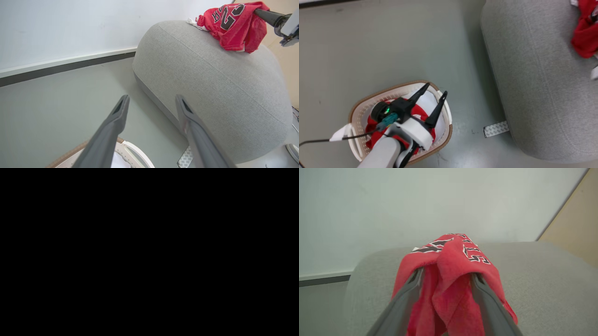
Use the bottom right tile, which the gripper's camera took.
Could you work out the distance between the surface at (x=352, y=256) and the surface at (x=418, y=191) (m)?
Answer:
0.396m
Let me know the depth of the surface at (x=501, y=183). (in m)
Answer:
0.523m
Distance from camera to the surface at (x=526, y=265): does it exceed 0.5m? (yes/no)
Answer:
No
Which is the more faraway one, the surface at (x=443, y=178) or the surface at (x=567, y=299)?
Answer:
The surface at (x=443, y=178)
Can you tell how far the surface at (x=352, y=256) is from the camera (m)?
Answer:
0.488m
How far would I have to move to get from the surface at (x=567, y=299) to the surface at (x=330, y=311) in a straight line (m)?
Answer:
0.786m
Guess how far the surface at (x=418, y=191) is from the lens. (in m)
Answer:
0.426m
